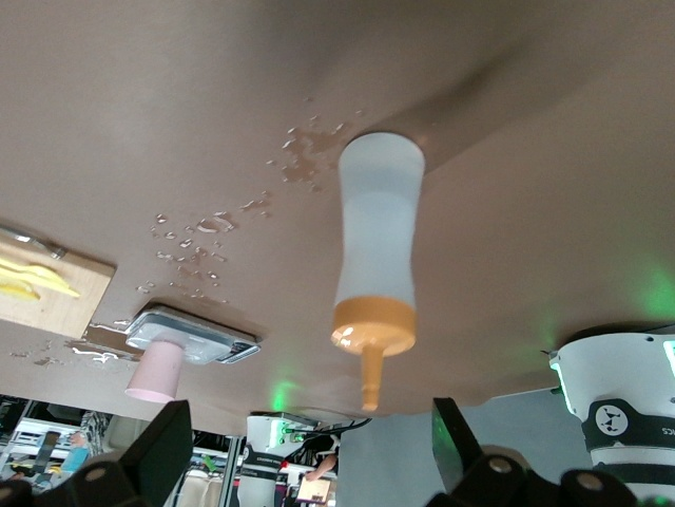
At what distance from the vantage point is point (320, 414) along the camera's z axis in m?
1.268

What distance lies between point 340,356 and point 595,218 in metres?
0.518

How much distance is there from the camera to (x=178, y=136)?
339mm

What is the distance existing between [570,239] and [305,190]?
26.9 cm

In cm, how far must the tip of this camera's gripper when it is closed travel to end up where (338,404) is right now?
101.3

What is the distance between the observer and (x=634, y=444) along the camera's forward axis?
1.615 ft

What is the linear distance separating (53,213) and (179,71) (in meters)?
0.279

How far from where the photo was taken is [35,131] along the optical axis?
13.74 inches

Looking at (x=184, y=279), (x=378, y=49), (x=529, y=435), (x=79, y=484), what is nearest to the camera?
(x=79, y=484)

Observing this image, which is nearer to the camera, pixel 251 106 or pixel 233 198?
pixel 251 106

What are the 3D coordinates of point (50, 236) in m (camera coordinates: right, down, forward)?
(-0.355, -0.023, 0.495)

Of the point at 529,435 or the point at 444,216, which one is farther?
the point at 529,435

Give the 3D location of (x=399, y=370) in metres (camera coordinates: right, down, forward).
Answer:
(0.118, 0.229, 0.812)

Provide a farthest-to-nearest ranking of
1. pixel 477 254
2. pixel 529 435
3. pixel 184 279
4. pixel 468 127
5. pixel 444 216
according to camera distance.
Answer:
pixel 529 435 > pixel 184 279 > pixel 477 254 > pixel 444 216 > pixel 468 127

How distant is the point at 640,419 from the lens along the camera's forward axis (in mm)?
501

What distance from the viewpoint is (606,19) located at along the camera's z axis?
0.766 feet

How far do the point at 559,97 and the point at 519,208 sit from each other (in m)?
0.119

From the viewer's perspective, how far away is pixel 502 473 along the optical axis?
0.328ft

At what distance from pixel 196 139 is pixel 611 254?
42.3cm

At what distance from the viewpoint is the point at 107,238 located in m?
0.488

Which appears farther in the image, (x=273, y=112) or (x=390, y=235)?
(x=273, y=112)

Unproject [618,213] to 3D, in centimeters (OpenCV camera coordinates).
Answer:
(25.5, -3.8, 37.0)

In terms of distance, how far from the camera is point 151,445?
0.383ft

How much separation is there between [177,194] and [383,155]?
0.718ft

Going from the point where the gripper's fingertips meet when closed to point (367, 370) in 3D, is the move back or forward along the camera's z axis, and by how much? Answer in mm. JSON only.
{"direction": "forward", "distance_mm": 89}

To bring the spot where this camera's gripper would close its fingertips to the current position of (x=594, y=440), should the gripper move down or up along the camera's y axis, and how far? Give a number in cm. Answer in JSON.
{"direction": "down", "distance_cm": 18.2}

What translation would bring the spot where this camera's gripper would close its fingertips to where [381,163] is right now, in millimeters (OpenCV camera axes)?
(41, -128, 138)
